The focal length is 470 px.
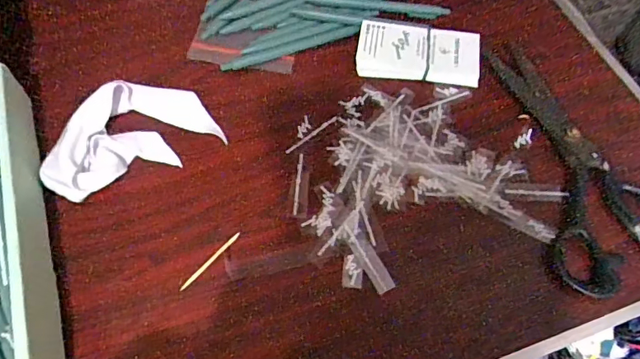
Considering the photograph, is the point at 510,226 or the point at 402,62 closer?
the point at 510,226

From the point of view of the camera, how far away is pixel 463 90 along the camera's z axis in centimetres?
42.8

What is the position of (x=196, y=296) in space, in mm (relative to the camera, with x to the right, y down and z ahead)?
(-90, 85, 342)

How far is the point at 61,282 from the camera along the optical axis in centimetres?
33.9

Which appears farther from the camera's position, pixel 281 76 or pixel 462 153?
pixel 281 76

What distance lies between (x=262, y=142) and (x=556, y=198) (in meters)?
0.246

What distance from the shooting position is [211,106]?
0.417m

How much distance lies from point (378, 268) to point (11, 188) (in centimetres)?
26.4

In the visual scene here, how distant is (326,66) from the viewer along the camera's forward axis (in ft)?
1.462

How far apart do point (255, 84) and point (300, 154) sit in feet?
0.281

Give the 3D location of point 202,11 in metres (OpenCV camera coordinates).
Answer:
(-0.117, -0.168, 0.468)

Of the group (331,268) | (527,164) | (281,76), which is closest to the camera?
(331,268)

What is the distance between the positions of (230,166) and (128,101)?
0.108m

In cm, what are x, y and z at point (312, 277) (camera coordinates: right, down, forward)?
(-0.5, 7.3, 35.1)

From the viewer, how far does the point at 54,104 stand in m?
0.397

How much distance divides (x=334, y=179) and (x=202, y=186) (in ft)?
0.353

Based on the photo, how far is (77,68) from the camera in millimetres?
410

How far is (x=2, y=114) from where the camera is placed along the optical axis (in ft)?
1.138

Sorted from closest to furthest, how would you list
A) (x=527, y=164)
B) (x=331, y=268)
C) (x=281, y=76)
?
(x=331, y=268) < (x=527, y=164) < (x=281, y=76)

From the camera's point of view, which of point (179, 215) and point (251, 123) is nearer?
point (179, 215)

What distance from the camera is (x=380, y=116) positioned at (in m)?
0.417

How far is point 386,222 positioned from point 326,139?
90 mm

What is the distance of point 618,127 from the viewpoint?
41.0 cm
